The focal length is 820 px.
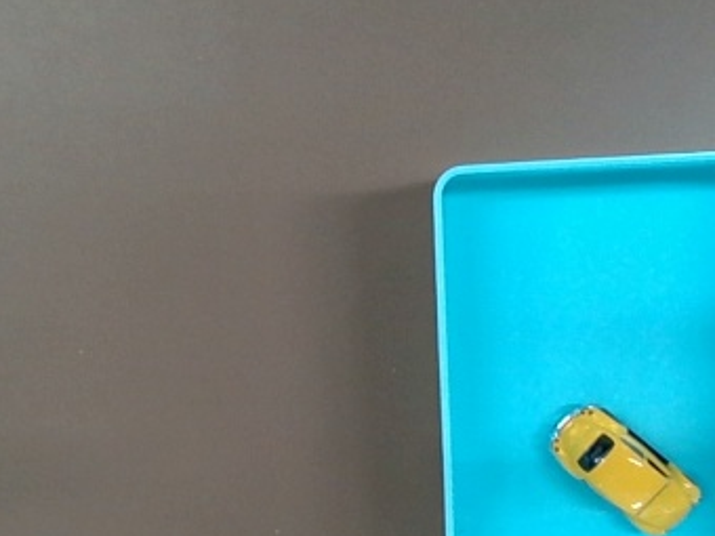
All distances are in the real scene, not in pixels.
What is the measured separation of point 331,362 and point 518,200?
6.25 inches

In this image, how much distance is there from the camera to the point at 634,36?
50.0cm

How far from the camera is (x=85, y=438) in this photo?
0.550m

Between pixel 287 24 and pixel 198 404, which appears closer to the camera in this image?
pixel 287 24

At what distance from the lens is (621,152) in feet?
1.673

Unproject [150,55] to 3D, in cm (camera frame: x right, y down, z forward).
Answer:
(-12.6, -12.7, 51.3)

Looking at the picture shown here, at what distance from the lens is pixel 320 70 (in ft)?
1.674

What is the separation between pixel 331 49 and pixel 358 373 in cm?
20.3

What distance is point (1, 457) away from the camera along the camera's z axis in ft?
1.819

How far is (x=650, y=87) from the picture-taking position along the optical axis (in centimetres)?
50.4

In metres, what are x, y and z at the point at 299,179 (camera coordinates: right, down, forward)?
(-0.036, -0.054, 0.520)

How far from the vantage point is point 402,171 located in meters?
0.517

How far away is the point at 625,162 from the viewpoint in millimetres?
429

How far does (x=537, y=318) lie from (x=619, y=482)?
0.383 ft

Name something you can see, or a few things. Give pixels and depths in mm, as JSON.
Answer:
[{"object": "bin", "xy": [573, 322], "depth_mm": 527}, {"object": "car", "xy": [625, 471], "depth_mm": 501}]

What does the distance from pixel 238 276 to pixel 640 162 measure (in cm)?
25.2

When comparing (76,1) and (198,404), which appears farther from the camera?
(198,404)
